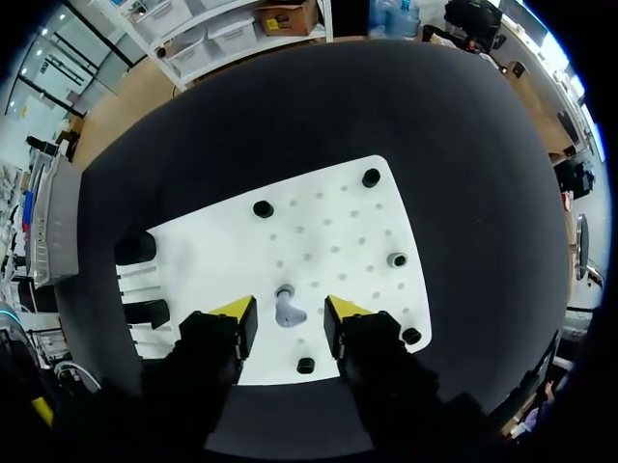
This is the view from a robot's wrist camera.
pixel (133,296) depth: 16 cm
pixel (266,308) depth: 14 cm
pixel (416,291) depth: 12 cm
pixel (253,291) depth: 14 cm
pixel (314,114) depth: 16 cm
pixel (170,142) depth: 18 cm
